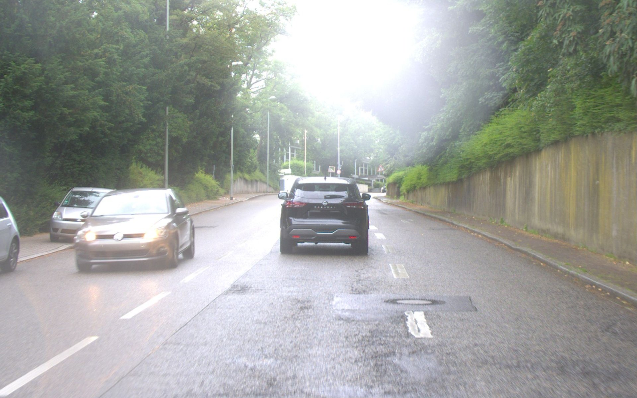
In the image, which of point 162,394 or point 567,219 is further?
point 567,219

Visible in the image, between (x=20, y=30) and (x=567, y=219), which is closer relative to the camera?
(x=567, y=219)

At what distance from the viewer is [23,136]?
99.3 ft

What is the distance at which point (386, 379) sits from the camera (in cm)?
879

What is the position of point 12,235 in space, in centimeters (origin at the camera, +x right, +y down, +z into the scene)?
(-535, 71, 2003)

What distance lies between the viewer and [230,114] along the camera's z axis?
248 ft

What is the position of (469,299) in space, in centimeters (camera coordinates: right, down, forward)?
(196, 133, 1452)

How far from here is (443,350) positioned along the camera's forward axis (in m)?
10.3

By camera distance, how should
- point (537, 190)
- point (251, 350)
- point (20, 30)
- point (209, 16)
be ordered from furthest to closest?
point (209, 16), point (537, 190), point (20, 30), point (251, 350)

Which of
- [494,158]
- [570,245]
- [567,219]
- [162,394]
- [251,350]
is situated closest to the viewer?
[162,394]

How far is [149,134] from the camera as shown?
164 ft

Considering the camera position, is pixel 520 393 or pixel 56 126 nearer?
pixel 520 393

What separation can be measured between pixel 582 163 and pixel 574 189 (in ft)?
3.43

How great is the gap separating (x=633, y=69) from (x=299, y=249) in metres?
7.49

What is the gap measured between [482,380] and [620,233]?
13741 mm

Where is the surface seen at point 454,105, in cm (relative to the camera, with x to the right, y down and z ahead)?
(647, -419, 5349)

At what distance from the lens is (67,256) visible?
2405 centimetres

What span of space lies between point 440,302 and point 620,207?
8.69 m

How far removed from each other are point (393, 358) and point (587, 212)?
16.0 meters

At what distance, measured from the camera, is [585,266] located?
761 inches

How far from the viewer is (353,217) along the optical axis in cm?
2241

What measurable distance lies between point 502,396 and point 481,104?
39.9 meters

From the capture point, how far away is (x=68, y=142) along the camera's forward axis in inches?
1486
